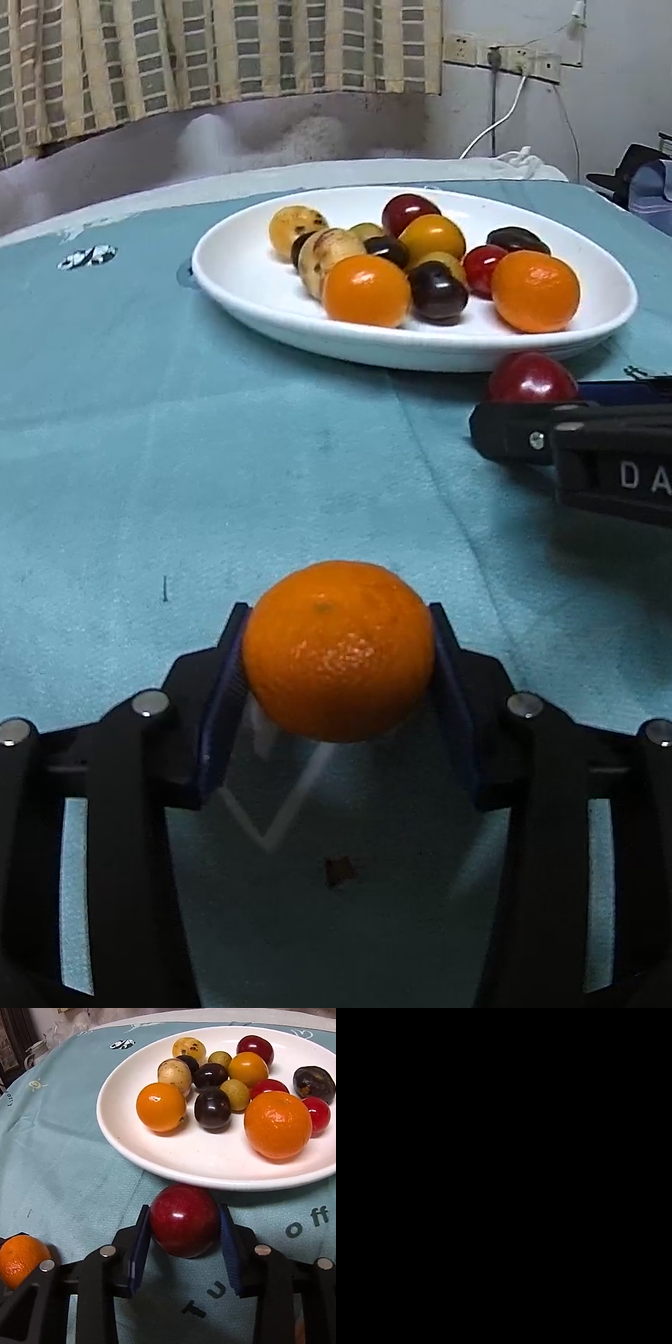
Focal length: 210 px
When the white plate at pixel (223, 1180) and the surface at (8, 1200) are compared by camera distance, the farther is the surface at (8, 1200).
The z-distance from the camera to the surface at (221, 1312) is 9cm.
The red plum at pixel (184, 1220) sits 10cm from the camera.
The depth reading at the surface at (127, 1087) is 21cm.
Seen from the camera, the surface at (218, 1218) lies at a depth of 11cm.
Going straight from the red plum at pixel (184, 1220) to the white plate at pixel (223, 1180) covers 3cm.
